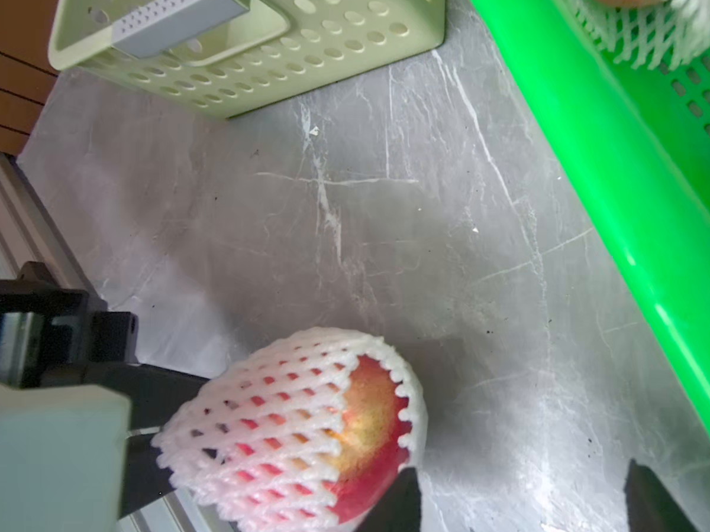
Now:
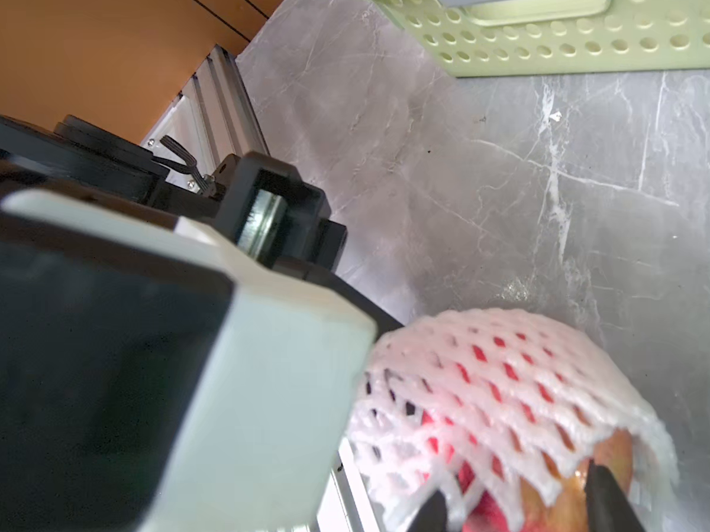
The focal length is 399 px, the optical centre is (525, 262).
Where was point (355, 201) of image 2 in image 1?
[159, 269]
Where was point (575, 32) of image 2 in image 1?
[288, 51]
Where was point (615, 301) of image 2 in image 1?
[385, 282]
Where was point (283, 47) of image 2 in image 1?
[63, 134]
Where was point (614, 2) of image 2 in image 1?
[293, 17]
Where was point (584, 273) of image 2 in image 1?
[359, 267]
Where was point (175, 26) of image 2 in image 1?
out of view
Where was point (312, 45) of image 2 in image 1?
[91, 124]
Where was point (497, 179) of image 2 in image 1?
[277, 204]
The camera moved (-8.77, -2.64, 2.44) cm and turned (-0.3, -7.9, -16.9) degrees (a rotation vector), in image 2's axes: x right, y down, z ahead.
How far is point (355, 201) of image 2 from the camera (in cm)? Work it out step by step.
In image 1: (159, 269)
Lens distortion: small
Without the rotation = (159, 269) rotated by (0.3, 7.9, 16.9) degrees = (261, 178)
Parallax in x = 261 - 355 = -94 px
Pixels from centre = 261 - 525 = -264 px
Depth = (focal length * move right - pixels from centre * move ahead) / parallax = (399 * (-8.77) - (-264) * 2.44) / (-94) = (-3499.23 - (-644.16)) / (-94) = -2855.07 / (-94) = 30.4 cm
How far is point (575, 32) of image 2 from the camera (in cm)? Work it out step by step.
In image 1: (288, 51)
Lens distortion: small, but non-square pixels can throw off triangulation
Depth ≈ 20.4 cm
